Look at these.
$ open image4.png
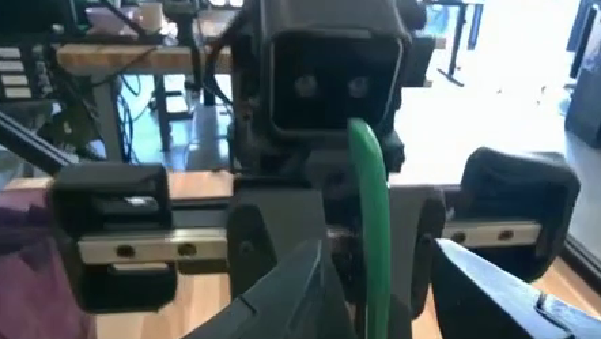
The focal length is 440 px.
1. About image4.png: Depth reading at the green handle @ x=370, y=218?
3.7 inches from the camera.
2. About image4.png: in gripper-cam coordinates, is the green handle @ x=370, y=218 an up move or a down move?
Looks like up.
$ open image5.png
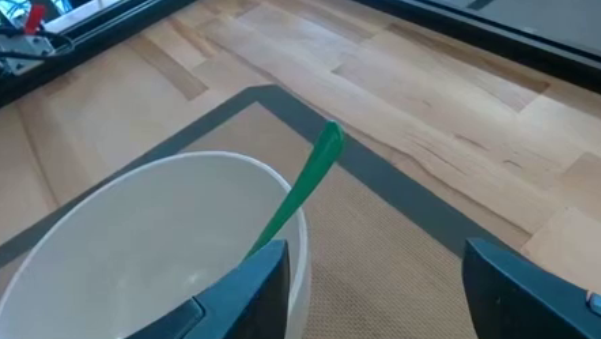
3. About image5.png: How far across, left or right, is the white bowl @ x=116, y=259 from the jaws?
5.4 inches left, roughly.
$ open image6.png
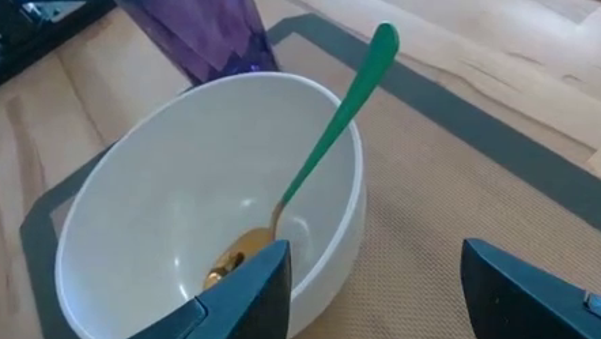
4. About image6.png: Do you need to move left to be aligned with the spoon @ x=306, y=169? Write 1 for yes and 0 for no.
1
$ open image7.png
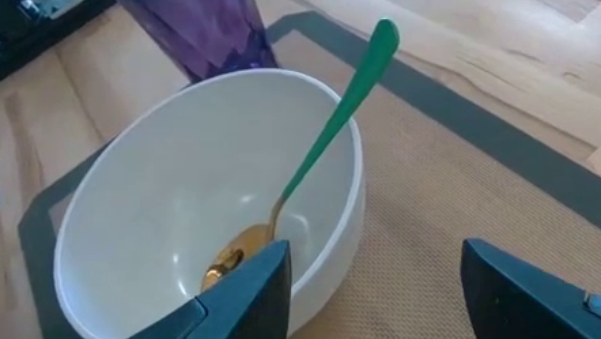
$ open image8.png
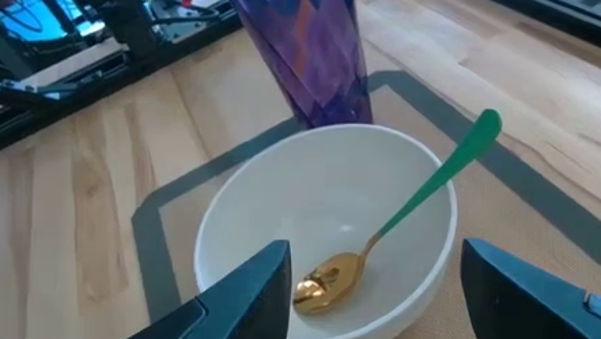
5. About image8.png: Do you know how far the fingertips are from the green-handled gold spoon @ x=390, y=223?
Around 5.8 inches, I'd say.
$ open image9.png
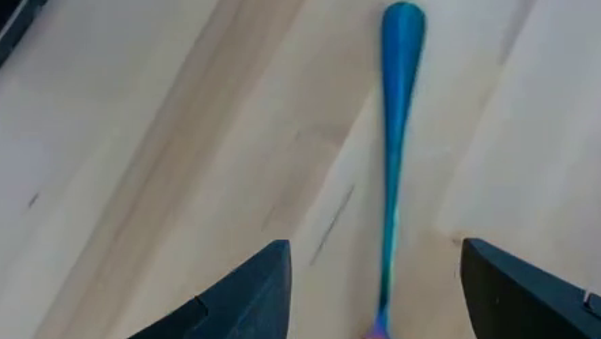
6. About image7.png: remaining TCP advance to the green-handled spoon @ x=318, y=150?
I'd say 3.8 inches.
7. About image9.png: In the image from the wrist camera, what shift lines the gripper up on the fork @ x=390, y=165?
You'd go 0.3 inches right and 0.0 inches up.
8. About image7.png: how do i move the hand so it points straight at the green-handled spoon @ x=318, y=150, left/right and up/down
0.9 inches left and 0.0 inches up, roughly.
